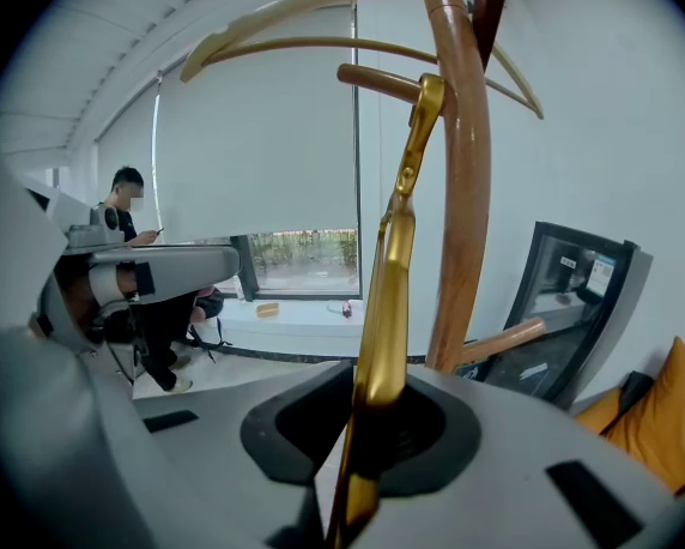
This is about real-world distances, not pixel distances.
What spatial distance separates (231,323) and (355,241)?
3.517 feet

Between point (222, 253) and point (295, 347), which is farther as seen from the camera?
point (295, 347)

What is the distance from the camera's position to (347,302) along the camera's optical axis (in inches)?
49.41

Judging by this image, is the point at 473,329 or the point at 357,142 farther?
the point at 473,329

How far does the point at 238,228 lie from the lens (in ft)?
3.906

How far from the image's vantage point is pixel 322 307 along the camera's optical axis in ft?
4.138

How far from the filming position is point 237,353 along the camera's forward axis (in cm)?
134.3

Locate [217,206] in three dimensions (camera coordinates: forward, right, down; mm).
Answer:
(1145, -905, -479)

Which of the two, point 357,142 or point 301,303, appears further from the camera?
point 301,303

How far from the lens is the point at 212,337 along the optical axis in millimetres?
1275

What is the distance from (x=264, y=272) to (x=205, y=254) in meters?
1.477

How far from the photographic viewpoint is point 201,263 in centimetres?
10.1

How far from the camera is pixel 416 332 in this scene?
1.073 metres

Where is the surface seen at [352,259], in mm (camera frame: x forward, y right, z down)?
(1336, 74, -111)

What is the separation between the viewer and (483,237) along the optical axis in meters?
0.106

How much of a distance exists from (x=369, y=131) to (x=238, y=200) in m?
0.931

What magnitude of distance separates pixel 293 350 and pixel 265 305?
15.38 inches
